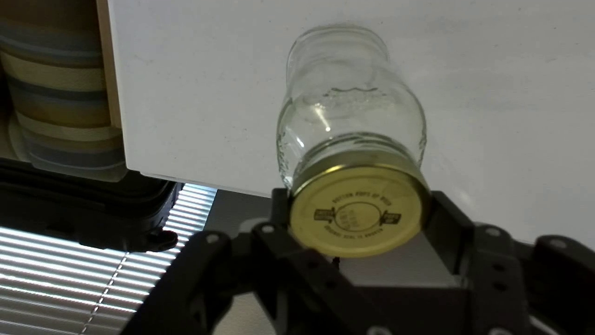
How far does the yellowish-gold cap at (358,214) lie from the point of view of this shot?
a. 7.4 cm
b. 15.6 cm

b

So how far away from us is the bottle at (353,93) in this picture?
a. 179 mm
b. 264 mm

a

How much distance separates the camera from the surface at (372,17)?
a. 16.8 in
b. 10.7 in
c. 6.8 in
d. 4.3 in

b

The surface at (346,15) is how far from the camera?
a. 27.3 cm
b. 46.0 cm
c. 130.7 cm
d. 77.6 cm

a

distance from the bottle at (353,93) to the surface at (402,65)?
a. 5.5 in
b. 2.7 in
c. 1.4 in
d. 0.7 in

a

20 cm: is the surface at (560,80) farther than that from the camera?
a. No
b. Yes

b

